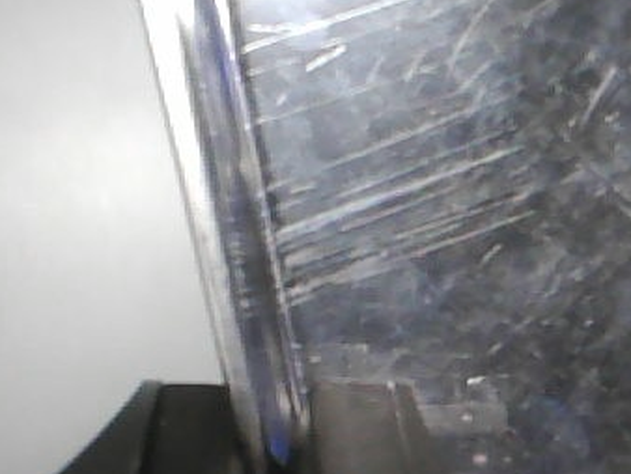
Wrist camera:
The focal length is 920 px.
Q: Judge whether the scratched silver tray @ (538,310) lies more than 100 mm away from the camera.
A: yep
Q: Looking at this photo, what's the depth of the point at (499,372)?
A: 184 mm
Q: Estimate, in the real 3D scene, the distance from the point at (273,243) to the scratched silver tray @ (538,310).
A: 53 mm
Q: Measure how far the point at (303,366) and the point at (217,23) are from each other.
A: 69 mm
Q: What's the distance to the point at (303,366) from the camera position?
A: 183 mm
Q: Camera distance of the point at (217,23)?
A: 174 mm
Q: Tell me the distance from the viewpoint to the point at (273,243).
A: 181 mm
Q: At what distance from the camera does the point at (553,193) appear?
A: 179 mm
